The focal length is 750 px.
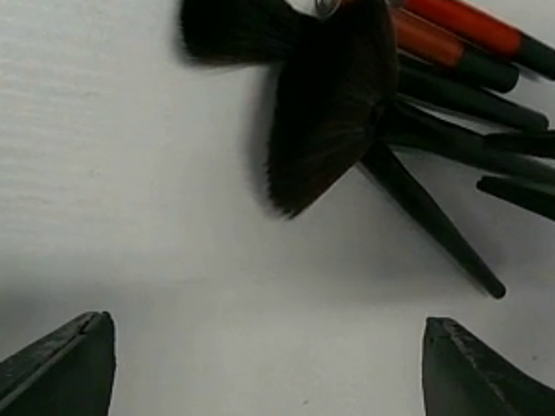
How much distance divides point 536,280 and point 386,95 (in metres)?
0.170

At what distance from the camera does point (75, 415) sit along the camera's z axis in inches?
4.87

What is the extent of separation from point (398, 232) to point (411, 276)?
0.081 ft

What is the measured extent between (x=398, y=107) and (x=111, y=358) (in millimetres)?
165

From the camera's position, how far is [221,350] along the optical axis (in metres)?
0.284

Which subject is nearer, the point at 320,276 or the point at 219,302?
the point at 219,302

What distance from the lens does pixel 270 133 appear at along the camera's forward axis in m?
0.264

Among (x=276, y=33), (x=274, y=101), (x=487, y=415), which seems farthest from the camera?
(x=274, y=101)

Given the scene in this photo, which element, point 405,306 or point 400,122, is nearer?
point 400,122

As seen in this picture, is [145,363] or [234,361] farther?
[234,361]

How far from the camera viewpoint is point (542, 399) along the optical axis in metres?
0.097

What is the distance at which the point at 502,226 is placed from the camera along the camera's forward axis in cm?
35.8

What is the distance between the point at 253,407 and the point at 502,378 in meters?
0.209

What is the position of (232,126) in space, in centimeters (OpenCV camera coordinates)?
(-1.5, -2.8, 26.0)

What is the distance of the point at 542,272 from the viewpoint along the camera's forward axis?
0.388 metres

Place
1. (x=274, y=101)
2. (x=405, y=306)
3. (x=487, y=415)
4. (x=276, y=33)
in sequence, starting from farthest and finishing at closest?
1. (x=405, y=306)
2. (x=274, y=101)
3. (x=276, y=33)
4. (x=487, y=415)

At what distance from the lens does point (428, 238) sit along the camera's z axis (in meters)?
0.331

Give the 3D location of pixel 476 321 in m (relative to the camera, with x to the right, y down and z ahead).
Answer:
(0.099, 0.057, 0.368)

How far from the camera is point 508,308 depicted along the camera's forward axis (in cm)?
38.0

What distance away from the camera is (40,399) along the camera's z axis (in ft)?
0.354

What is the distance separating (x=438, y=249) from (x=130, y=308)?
0.148 metres

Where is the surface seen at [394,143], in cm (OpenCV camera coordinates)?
(4.5, -2.5, 28.9)

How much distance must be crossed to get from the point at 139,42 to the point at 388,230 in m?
0.136
